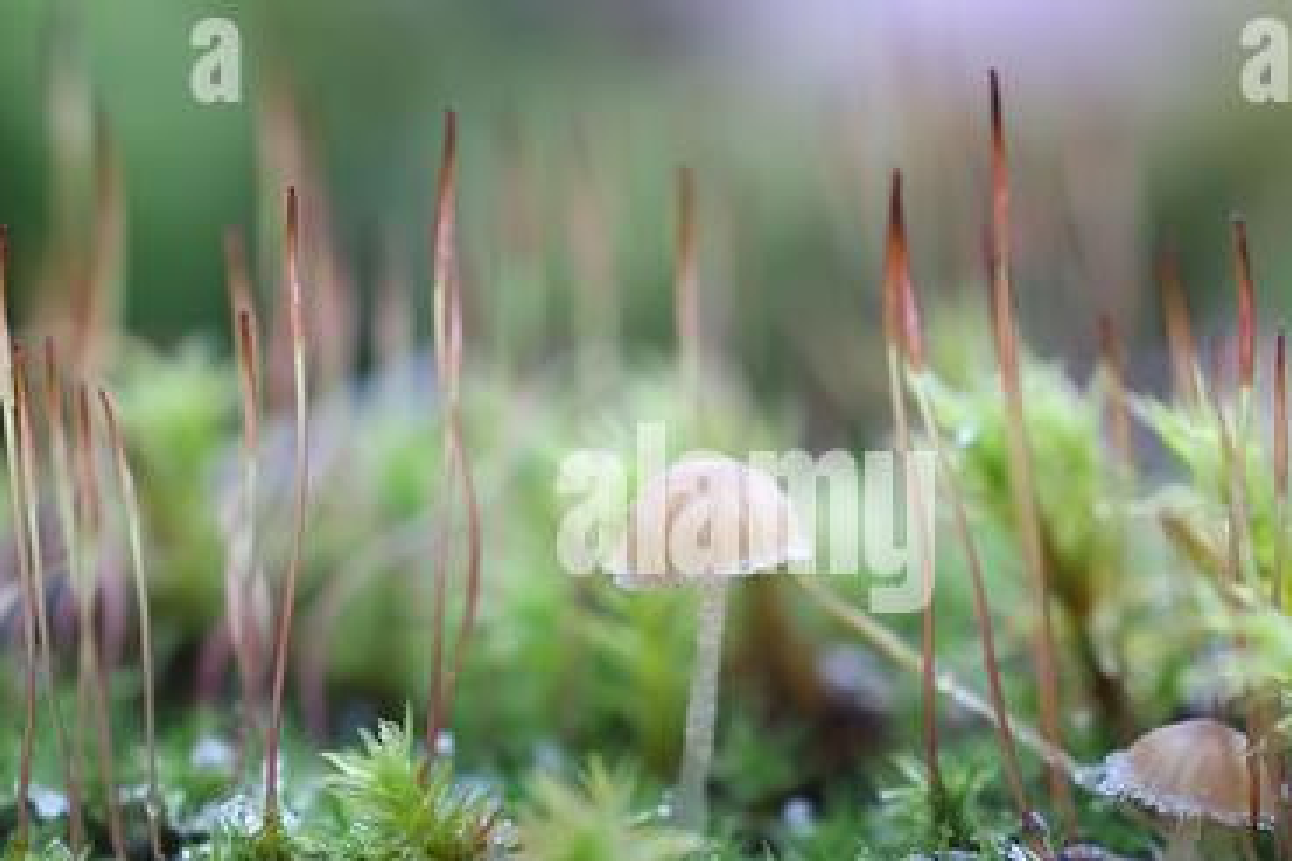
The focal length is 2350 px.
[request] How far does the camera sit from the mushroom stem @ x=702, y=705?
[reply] Approx. 10.1 centimeters
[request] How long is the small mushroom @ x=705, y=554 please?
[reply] Approx. 1.5 centimeters
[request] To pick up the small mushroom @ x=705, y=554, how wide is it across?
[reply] Approx. 0.8 centimeters
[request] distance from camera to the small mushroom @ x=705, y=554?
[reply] Approx. 9.5 centimeters
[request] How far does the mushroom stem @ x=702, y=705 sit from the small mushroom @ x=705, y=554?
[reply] Approx. 0.8 centimeters
